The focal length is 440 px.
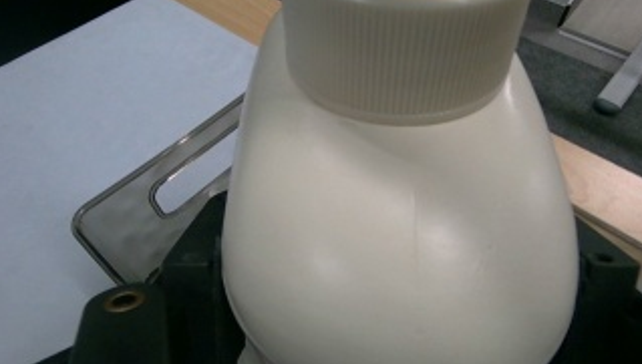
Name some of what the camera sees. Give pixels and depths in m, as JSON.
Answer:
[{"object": "cream bottle", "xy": [399, 272], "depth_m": 0.059}]

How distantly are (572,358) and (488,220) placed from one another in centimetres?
3.5

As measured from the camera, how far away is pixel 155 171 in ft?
0.711

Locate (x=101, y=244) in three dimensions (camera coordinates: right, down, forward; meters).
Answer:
(-0.094, 0.027, 0.191)

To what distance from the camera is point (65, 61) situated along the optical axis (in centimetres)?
38.7

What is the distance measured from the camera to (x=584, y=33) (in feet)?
4.614

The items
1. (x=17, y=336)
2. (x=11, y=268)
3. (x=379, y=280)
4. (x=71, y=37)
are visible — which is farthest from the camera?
(x=71, y=37)

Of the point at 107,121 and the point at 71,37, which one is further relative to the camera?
the point at 71,37

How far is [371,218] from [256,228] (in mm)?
18

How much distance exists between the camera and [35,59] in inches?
15.34

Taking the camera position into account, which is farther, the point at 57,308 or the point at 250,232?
the point at 57,308

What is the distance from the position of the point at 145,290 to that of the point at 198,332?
0.012m

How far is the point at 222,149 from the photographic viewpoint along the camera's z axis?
30.3cm

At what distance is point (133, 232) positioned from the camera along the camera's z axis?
0.198m

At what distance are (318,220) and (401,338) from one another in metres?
0.020

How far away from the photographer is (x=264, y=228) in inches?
2.60

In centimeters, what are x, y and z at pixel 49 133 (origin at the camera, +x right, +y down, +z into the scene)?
(-20.4, -3.6, 33.6)

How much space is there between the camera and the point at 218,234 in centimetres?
8.3
